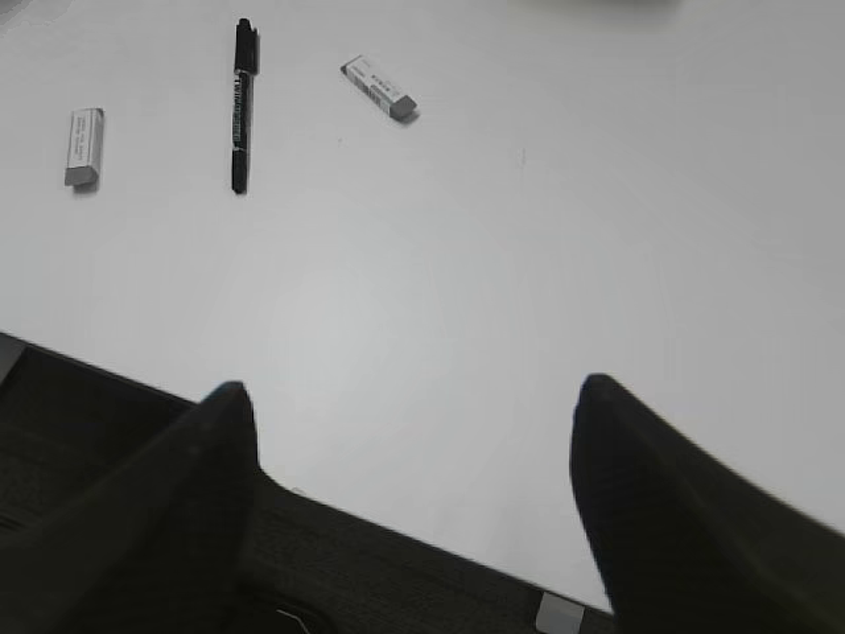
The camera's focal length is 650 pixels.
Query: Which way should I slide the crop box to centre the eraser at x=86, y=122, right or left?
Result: left
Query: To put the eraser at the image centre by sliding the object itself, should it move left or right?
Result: right
